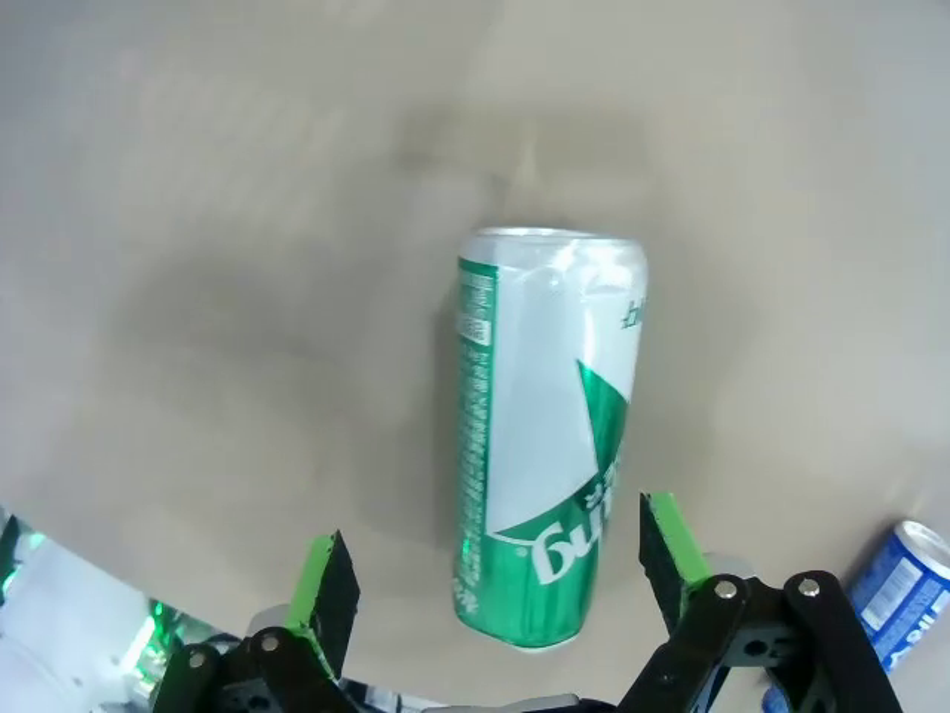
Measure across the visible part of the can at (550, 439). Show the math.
Physical size ≈ 4.8 cm
Edges: (457, 435), (620, 442)
Apparent size = √((620 - 457)² + (442 - 435)²) = 163 px
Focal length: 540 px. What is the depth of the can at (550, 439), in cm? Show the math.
Depth = focal length × physical size / apparent size = 540 × 4.8 / 163 = 15.9 cm
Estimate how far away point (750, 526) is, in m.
0.21
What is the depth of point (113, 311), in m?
0.19
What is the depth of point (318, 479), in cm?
20.9
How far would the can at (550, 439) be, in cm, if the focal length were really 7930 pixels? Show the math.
Depth = focal length × physical size / apparent size = 7930 × 4.8 / 163 = 233.5 cm
